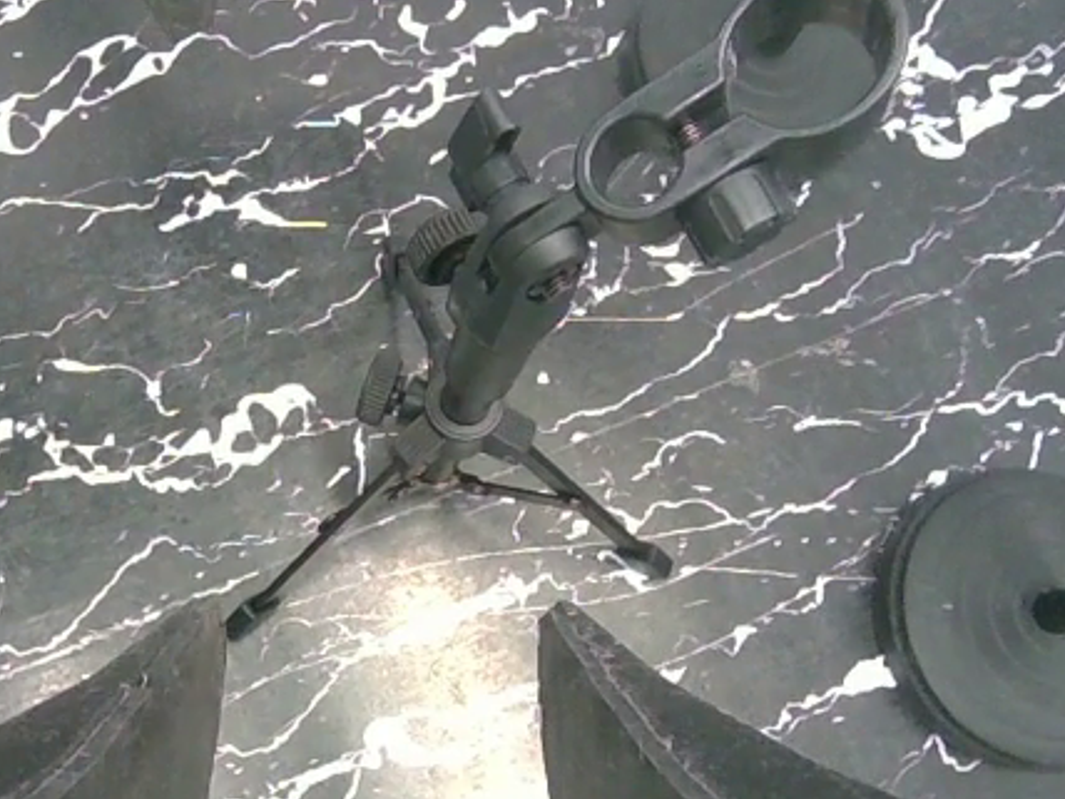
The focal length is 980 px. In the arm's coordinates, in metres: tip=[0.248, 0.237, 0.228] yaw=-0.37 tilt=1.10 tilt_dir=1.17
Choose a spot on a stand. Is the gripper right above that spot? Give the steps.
Stand: pixel (1048, 670)
Going straight down, the gripper lands at: (349, 684)
Offset right in the image ≈ 0.256 m
Offset up in the image ≈ 0.006 m
Image right, in the arm's axes = (cos(yaw), sin(yaw)) = (cos(-0.37), sin(-0.37)) = (0.932, -0.362)
Image up, in the arm's axes = (-sin(yaw), cos(yaw)) = (0.362, 0.932)
Move = offset right · image right + offset up · image up = 0.256 · (0.932, -0.362) + 0.006 · (0.362, 0.932) = (0.241, -0.087) m
Target = tip + move = (0.248, 0.237) + (0.241, -0.087) = (0.489, 0.150) m
Distance to move = √(0.241² + (-0.087)²) = 0.256 m
Lined up (within 0.02 m)? 0.256 ≥ 0.02, so no
